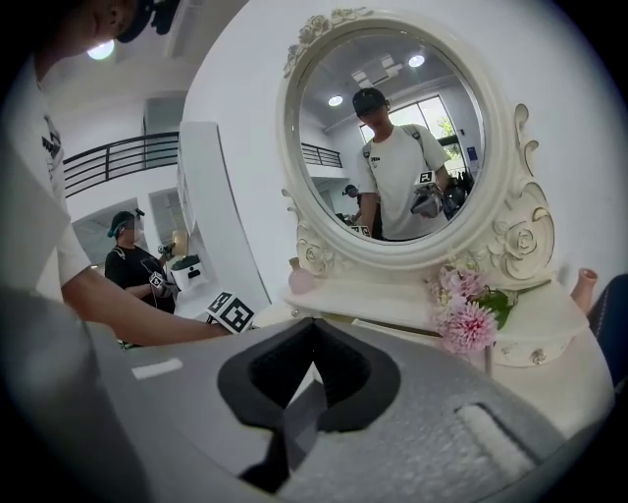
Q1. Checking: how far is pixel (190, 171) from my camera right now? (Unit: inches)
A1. 25.7 inches.

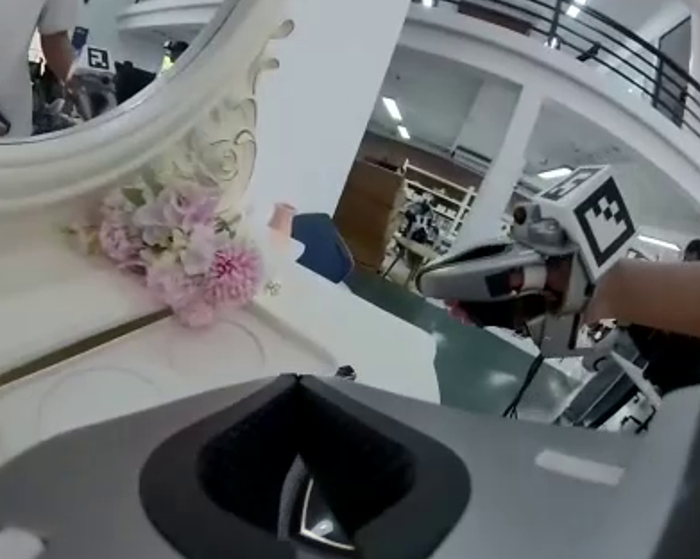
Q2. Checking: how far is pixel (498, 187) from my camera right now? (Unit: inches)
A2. 102.7 inches.

